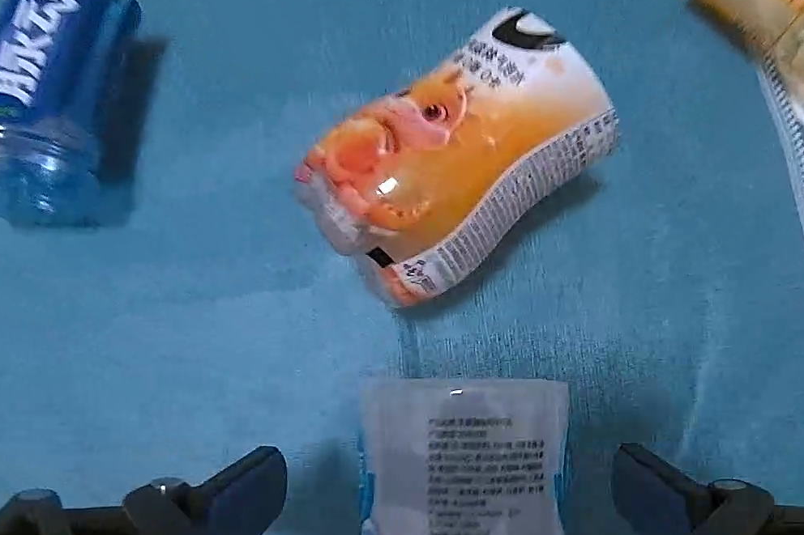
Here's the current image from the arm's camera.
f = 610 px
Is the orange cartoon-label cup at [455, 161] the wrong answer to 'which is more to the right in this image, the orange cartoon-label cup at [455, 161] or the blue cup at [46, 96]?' No
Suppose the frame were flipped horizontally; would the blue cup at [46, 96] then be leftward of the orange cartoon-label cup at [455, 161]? No
